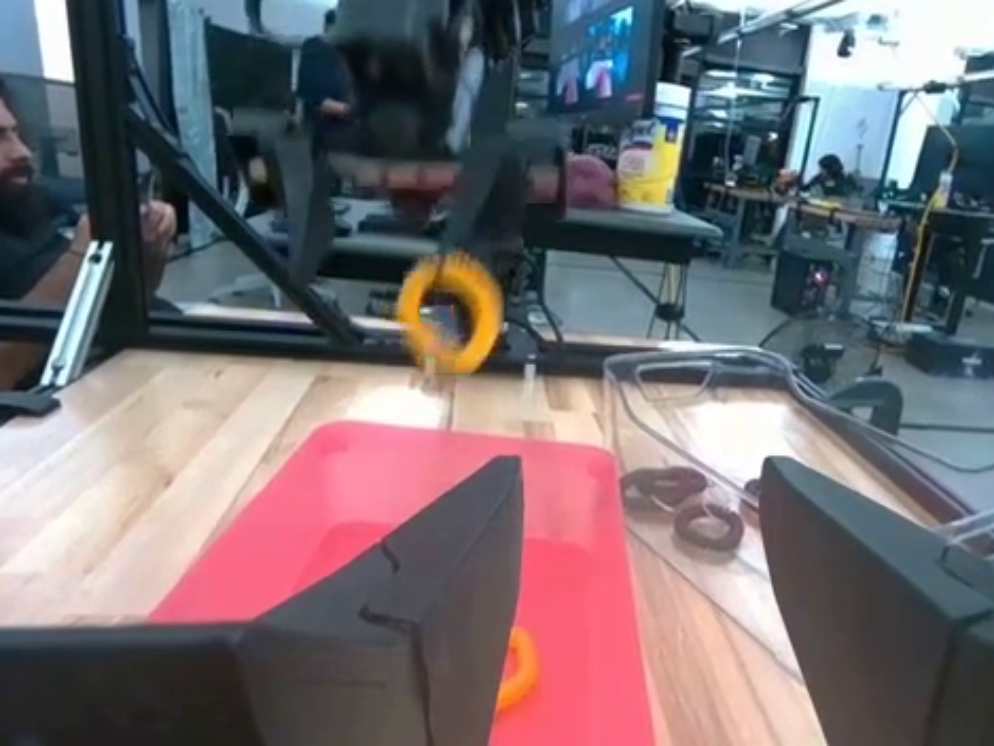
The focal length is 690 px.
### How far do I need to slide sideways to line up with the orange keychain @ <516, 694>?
43 mm to the left

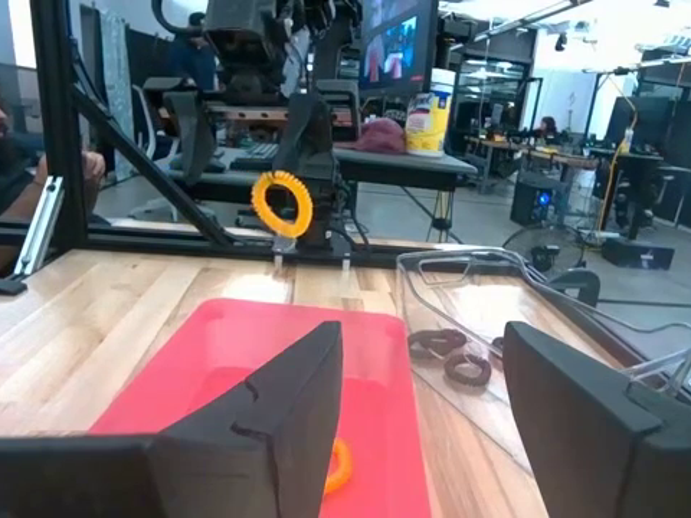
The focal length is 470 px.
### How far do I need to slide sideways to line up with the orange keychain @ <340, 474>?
42 mm to the left

